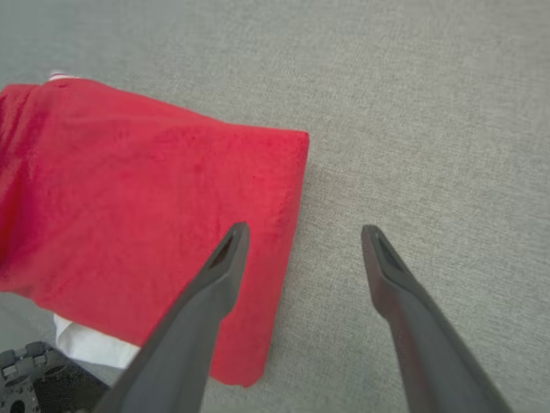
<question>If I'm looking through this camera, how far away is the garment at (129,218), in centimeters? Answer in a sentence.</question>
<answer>Looking through the camera, the garment at (129,218) is about 16.5 cm away.</answer>
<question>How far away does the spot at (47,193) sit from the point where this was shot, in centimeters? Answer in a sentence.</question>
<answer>The distance between the lens and the spot at (47,193) is 18.3 cm.</answer>
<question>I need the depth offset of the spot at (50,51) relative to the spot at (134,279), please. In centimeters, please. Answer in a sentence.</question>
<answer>Depth-wise, the spot at (50,51) exceeds the spot at (134,279) by 13.6 cm.</answer>
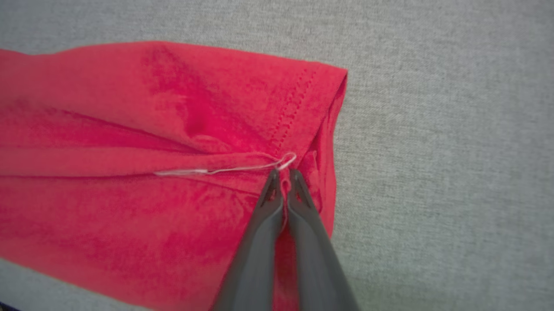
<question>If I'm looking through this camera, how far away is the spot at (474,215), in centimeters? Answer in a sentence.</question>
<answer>Looking through the camera, the spot at (474,215) is about 9.4 cm away.</answer>
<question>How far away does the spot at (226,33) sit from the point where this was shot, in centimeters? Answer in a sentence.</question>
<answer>The distance between the lens and the spot at (226,33) is 11.9 cm.</answer>
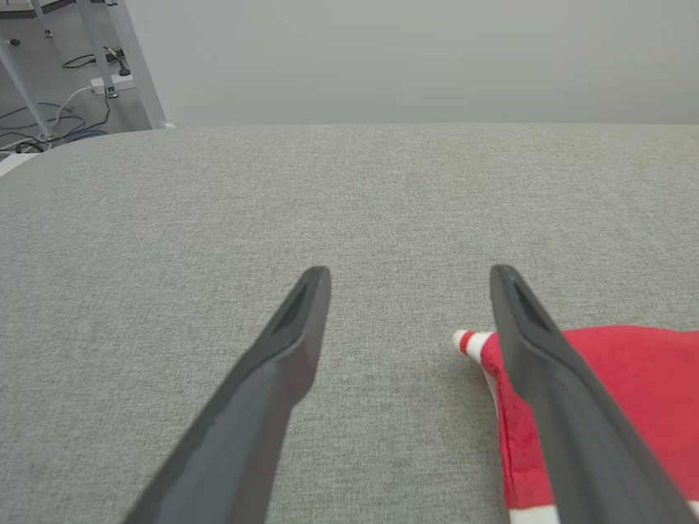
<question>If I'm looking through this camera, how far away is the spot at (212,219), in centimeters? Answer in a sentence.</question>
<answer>Looking through the camera, the spot at (212,219) is about 29.0 cm away.</answer>
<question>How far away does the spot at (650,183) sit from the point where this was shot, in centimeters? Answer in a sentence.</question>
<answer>The distance between the lens and the spot at (650,183) is 29.5 cm.</answer>
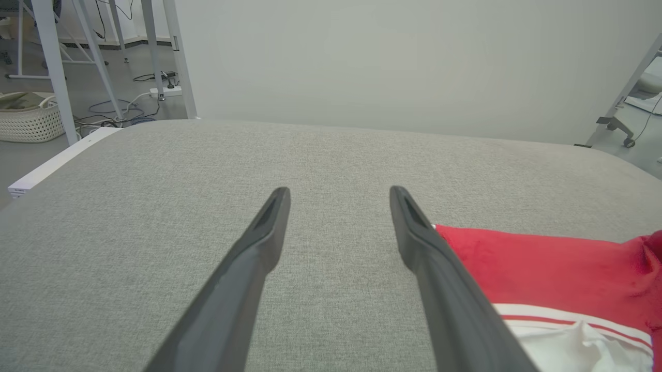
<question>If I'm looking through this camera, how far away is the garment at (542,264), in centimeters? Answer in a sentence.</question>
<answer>Looking through the camera, the garment at (542,264) is about 22.5 cm away.</answer>
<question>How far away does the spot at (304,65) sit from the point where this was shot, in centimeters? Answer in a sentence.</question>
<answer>The distance between the lens and the spot at (304,65) is 64.1 cm.</answer>
